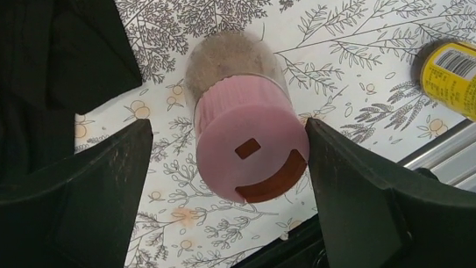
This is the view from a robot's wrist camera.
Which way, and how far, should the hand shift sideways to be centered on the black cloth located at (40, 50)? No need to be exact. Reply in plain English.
Approximately 11 cm left.
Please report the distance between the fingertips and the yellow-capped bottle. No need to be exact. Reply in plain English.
It's 15 cm.
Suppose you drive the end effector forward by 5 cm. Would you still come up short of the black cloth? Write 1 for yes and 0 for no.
1
